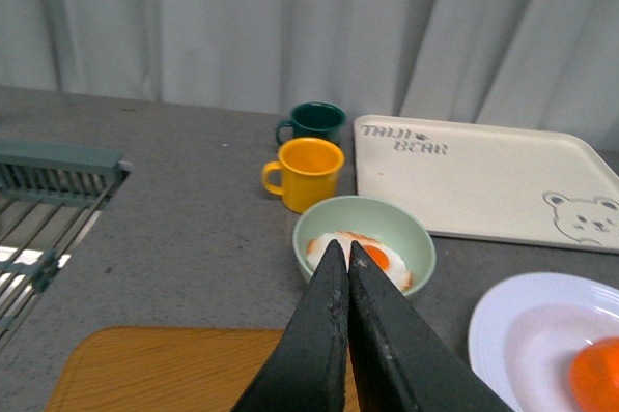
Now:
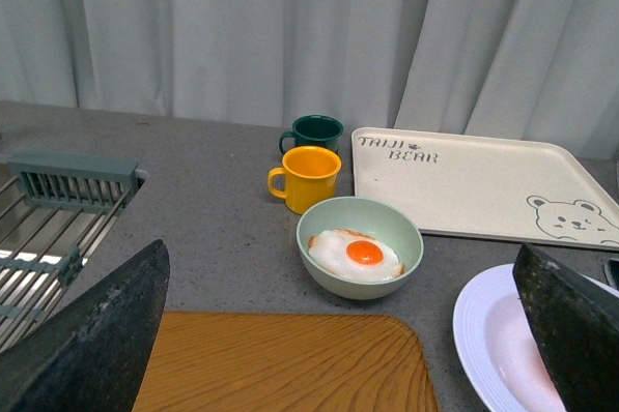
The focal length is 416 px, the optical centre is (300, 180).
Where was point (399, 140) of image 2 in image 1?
[406, 129]
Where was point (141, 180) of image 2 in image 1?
[126, 172]
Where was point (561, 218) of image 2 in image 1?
[581, 218]
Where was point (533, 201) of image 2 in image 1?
[551, 198]
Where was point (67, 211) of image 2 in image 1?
[48, 205]
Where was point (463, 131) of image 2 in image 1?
[475, 120]
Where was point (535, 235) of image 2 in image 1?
[554, 238]
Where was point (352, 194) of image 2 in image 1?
[354, 190]
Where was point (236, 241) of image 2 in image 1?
[228, 244]
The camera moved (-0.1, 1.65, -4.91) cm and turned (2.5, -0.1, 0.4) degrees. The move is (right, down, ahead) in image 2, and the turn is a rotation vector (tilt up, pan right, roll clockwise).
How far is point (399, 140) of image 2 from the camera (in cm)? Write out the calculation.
Same point in image 1: (406, 129)
Lens distortion: small
Corrected for the turn = (406, 129) rotated by (-2.5, 0.1, -0.4) degrees = (406, 147)
Shift in x = 406 − 399 = 7 px, too small to triangulate
Estimated depth ≈ 74.0 cm
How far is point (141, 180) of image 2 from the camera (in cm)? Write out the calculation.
Same point in image 1: (126, 172)
Lens distortion: small
Corrected for the turn = (126, 172) rotated by (-2.5, 0.1, -0.4) degrees = (127, 191)
Shift in x = 127 − 141 = -14 px
Pixels from centre = 127 − 300 = -173 px
Depth = (focal length × move right − pixels from centre × move ahead) ÷ shift = (416 × (-0.1) − (-173) × (-4.91)) ÷ (-14) = (-41.6 − 849.43) ÷ (-14) = -891.03 ÷ (-14) = 63.6 cm
